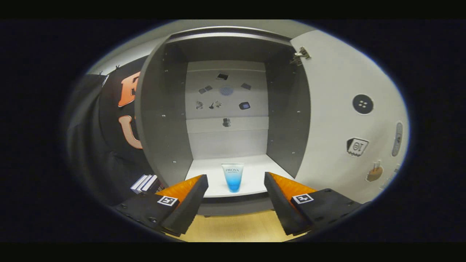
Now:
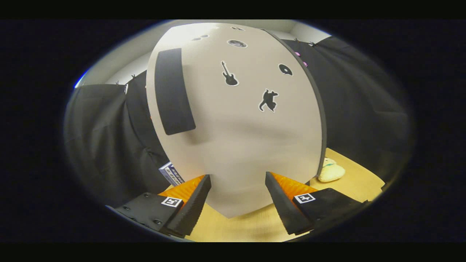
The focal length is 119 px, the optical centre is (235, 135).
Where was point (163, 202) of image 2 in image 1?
on the gripper
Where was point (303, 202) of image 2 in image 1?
on the gripper
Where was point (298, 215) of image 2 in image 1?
on the gripper
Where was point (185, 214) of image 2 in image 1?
on the gripper
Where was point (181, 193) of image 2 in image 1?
on the gripper
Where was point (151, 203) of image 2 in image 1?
on the gripper
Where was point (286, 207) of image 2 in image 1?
on the gripper
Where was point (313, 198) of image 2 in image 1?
on the gripper
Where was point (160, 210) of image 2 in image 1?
on the gripper
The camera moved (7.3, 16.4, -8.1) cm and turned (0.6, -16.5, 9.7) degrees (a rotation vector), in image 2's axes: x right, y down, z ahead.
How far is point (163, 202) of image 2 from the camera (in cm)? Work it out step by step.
In image 1: it moves with the camera, so can't triangulate
Depth ≈ 6.7 cm
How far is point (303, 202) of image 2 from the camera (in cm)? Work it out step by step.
In image 1: it moves with the camera, so can't triangulate
Depth ≈ 6.8 cm
